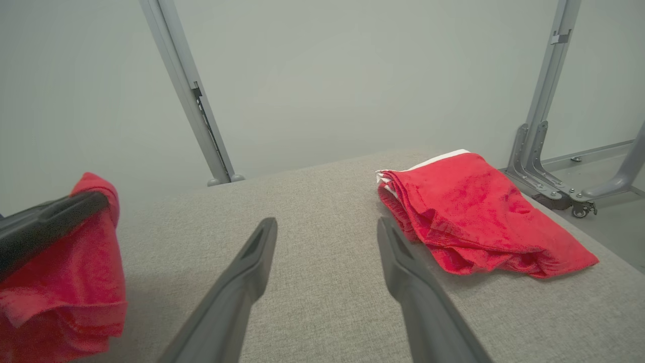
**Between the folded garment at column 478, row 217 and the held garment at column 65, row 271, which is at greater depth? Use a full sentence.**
For the folded garment at column 478, row 217 versus the held garment at column 65, row 271, the deeper object is the folded garment.

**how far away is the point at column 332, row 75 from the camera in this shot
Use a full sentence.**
The distance between the camera and the point at column 332, row 75 comes out to 0.649 metres.

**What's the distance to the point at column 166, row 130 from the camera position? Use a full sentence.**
From the lens, the point at column 166, row 130 is about 0.662 metres away.

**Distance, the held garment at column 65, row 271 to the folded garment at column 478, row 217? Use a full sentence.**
The Euclidean distance from the held garment at column 65, row 271 to the folded garment at column 478, row 217 measures 0.296 metres.

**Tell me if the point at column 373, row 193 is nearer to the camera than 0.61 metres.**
yes

